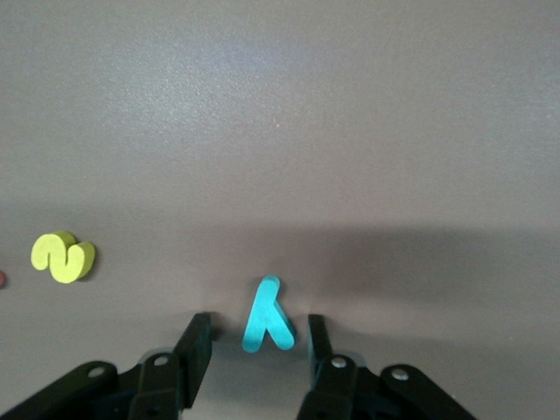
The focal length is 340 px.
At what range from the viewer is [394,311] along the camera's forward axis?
15.2cm

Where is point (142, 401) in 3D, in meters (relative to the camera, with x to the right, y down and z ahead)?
(-0.038, 0.051, 0.091)

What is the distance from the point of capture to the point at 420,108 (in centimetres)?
14.2

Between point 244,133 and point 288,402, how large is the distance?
12.8 centimetres

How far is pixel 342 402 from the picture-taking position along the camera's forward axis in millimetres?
90

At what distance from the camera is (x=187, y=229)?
0.15 m

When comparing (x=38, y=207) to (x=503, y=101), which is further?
(x=38, y=207)

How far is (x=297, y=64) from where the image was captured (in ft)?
0.47

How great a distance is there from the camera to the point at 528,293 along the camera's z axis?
0.15 m

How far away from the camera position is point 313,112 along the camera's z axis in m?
0.14

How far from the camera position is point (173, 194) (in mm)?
154

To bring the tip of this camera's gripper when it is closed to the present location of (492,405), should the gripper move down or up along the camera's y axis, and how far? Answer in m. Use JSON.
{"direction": "down", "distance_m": 0.029}

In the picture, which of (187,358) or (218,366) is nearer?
(187,358)

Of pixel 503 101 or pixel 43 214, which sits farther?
pixel 43 214

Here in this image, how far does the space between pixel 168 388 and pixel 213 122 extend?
10.4 centimetres

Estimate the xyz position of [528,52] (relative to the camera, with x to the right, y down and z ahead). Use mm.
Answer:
(100, -64, 136)

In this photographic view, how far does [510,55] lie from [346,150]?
0.08m

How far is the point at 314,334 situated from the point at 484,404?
0.09m

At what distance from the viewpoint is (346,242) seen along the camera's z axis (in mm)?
150

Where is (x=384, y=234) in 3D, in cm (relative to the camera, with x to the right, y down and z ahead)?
(4.5, 1.0, 14.9)

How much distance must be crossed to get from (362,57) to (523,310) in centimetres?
13.0

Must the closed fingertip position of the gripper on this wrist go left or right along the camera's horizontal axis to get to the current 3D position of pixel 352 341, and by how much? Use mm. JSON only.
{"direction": "right", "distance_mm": 43}

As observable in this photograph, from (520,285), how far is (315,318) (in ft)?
0.30

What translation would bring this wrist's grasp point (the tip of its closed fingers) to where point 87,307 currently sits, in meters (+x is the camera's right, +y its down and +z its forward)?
(-0.085, -0.013, 0.000)

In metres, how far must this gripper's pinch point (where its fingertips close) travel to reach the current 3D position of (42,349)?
0.11
